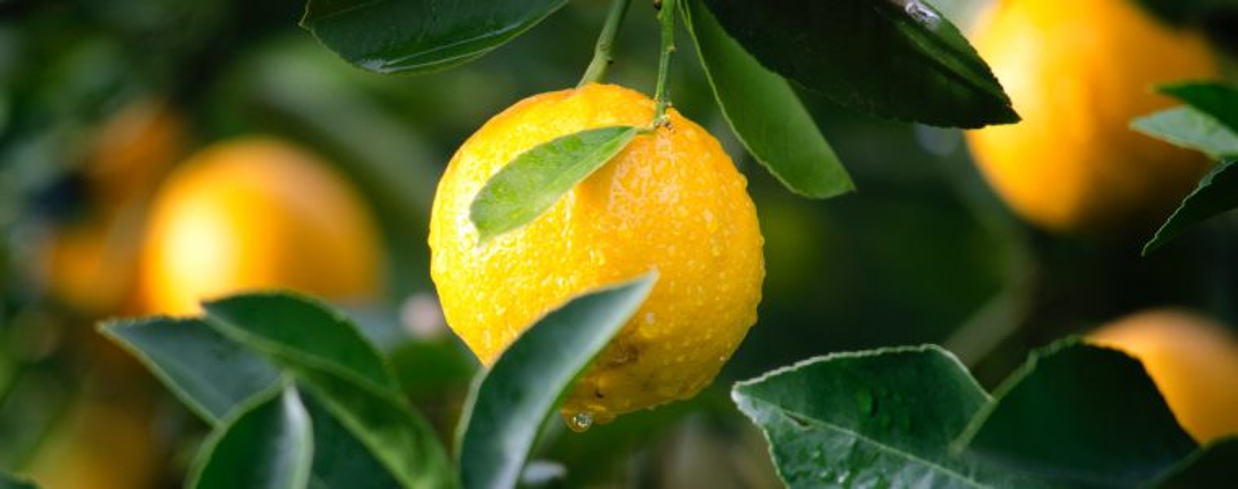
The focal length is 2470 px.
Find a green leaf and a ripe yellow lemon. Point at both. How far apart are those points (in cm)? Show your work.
Green leaf: pixel (302, 334), depth ≈ 53.4 cm
Ripe yellow lemon: pixel (605, 248), depth ≈ 47.7 cm
Difference in the image plane ≈ 6.9 cm
Depth difference = 53.4 - 47.7 = 5.7 cm
Distance = sqrt(difference in the image plane^2 + depth difference^2) = sqrt(6.9^2 + 5.7^2) = 8.9 cm
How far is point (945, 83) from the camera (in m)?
0.484
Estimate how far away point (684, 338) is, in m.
0.484
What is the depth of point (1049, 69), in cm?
73.2
